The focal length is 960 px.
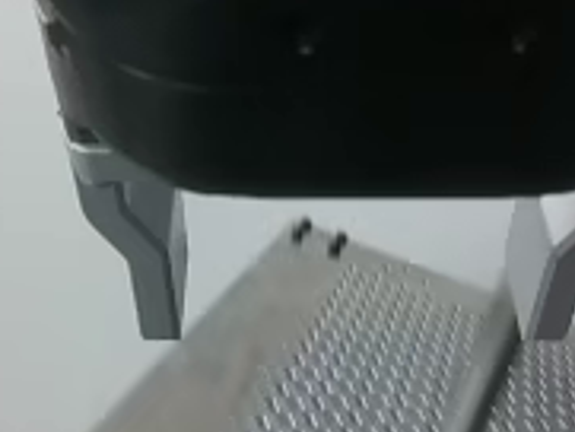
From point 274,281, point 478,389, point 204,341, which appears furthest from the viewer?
point 274,281

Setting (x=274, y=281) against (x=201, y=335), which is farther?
(x=274, y=281)

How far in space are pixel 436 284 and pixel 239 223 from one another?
1.912 feet

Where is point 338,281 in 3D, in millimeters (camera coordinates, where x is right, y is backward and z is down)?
(35, -664, 45)

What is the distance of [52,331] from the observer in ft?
4.558

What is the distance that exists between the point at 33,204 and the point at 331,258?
75.0 centimetres

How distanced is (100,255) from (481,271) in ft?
1.707

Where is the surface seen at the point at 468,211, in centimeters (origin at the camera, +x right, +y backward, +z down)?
(22.4, -119.6, -0.6)

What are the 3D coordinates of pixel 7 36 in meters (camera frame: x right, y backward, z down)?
(-0.369, -1.290, -0.236)

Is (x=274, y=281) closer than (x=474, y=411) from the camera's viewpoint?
No

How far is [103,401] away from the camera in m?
1.398

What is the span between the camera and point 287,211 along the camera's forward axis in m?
1.263

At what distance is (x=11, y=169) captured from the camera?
133.8 cm

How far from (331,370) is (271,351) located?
0.035 meters

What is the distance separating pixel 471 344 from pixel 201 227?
0.708 meters

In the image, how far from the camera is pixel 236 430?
0.441 meters

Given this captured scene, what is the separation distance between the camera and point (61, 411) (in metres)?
1.418

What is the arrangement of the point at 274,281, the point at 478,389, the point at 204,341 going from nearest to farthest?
the point at 204,341 → the point at 478,389 → the point at 274,281

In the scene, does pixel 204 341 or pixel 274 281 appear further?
pixel 274 281

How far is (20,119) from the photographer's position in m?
1.314

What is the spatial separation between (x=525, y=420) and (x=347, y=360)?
0.350ft

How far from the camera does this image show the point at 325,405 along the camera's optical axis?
1.605 feet

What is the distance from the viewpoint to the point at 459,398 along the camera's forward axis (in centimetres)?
54.7
